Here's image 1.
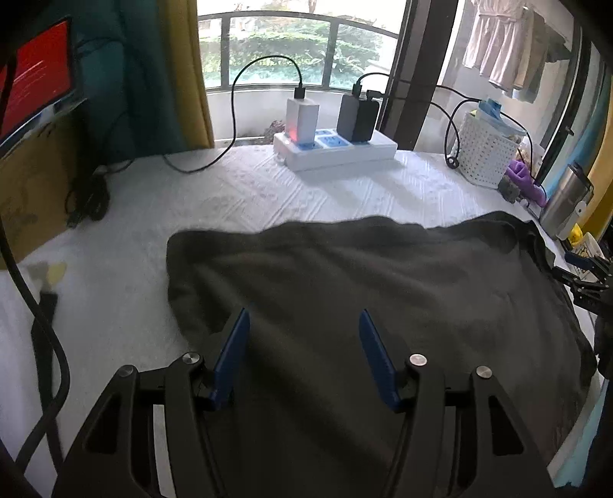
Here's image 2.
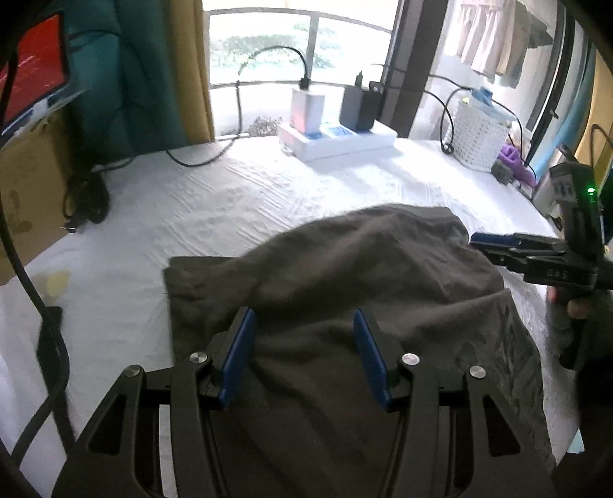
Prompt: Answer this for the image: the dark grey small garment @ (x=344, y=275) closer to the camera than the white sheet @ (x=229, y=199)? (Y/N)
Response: Y

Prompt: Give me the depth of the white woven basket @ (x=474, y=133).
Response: It's about 31.0 cm away.

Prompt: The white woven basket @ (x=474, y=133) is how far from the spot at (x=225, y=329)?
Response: Around 48.5 cm.

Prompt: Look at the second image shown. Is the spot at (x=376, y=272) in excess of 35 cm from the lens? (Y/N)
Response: N

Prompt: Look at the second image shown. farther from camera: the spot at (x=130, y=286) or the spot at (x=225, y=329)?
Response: Looks like the spot at (x=130, y=286).

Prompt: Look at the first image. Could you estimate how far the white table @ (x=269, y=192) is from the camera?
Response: Its depth is about 25.3 cm.

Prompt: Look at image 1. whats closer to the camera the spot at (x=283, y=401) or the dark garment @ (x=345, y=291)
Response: The spot at (x=283, y=401), I think.

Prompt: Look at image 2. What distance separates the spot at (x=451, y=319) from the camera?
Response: It's about 13.0 cm away.

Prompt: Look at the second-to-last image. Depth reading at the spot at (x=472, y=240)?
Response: Approximately 23.2 cm.

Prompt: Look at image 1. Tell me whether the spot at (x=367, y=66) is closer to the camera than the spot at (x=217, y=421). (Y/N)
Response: N

